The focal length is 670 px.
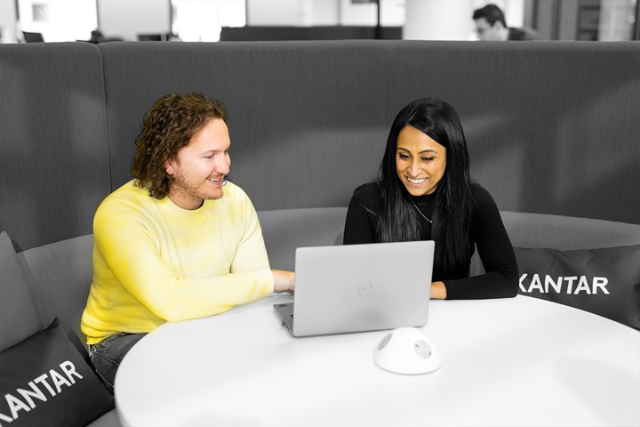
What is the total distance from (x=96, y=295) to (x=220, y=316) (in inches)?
20.9

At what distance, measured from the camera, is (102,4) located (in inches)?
389

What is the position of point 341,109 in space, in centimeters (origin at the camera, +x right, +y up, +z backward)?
(9, 42, -270)

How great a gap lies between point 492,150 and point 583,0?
21.3 ft

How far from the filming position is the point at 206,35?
6.88 metres

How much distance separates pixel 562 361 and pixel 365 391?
0.48m

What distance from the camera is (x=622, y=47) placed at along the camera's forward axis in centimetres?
259

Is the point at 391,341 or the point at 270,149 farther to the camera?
the point at 270,149

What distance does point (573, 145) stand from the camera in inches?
105

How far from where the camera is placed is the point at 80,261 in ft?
7.45

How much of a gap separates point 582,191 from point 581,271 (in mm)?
355

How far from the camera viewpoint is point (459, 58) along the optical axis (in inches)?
106

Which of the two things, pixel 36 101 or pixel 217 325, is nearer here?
pixel 217 325

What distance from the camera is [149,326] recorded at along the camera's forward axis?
6.46ft

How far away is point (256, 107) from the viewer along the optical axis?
8.58ft

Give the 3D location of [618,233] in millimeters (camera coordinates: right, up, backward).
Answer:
(1187, -80, -2648)

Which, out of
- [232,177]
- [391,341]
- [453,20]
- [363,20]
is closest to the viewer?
[391,341]

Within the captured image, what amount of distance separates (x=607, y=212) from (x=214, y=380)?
192 centimetres

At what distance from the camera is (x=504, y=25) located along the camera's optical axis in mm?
5582

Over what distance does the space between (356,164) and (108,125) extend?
0.98 m

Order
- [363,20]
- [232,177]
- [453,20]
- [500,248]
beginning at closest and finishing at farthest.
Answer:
[500,248], [232,177], [453,20], [363,20]

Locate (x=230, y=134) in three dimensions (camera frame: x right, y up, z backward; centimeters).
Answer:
(-35, 31, -260)

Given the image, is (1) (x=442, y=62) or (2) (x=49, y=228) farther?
(1) (x=442, y=62)
